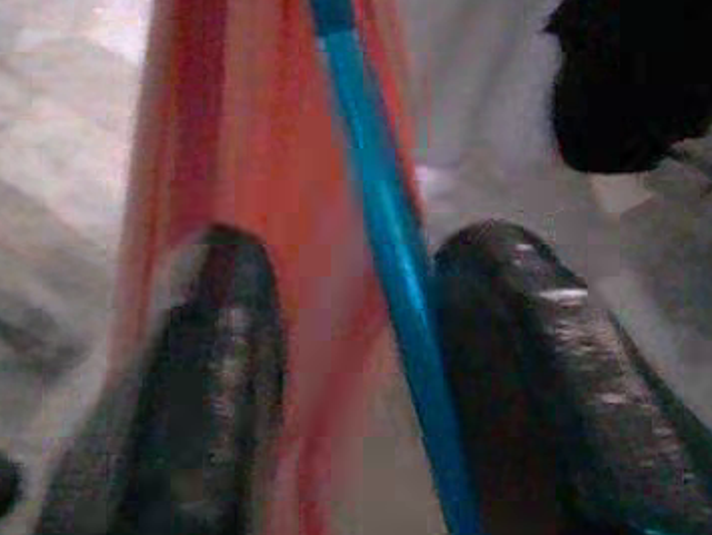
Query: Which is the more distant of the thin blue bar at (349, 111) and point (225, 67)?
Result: point (225, 67)
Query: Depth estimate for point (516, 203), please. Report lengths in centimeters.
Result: 107.6
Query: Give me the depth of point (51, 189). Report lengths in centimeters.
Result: 93.3
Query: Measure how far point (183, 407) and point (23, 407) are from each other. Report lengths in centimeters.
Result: 79.9
